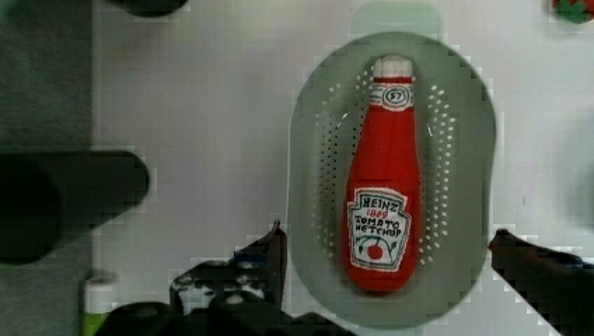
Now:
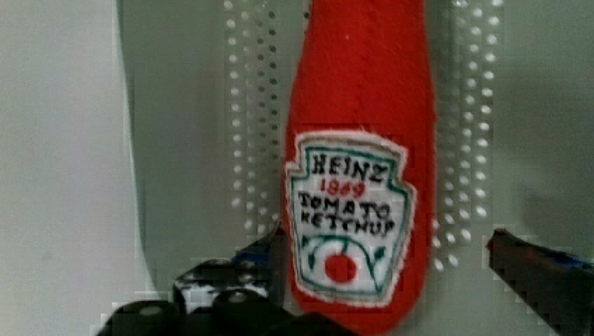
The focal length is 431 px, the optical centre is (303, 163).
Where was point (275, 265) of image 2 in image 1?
on the gripper
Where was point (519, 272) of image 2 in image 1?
on the gripper
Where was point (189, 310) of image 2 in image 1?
on the gripper
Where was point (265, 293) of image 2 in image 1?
on the gripper
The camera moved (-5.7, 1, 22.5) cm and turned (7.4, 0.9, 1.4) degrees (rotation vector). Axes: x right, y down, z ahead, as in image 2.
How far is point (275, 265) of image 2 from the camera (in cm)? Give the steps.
Match in image 1: it moves with the camera, so can't triangulate
Depth ≈ 12.9 cm
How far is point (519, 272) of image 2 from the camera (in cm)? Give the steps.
Match in image 1: it moves with the camera, so can't triangulate
Depth ≈ 14.7 cm
